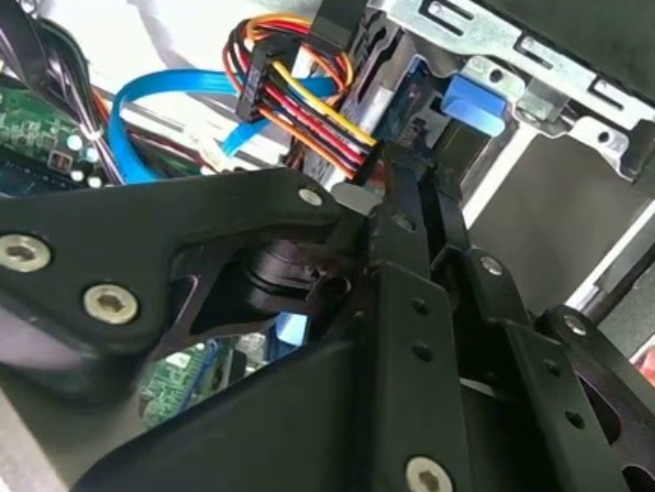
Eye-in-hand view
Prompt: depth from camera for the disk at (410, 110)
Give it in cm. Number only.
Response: 16

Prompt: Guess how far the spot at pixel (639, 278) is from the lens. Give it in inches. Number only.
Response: 6

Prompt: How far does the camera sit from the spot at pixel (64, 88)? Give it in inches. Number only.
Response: 9

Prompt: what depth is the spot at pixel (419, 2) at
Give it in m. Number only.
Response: 0.13

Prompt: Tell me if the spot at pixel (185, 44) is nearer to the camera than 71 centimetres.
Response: yep

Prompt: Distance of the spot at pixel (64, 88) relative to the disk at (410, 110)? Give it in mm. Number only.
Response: 146

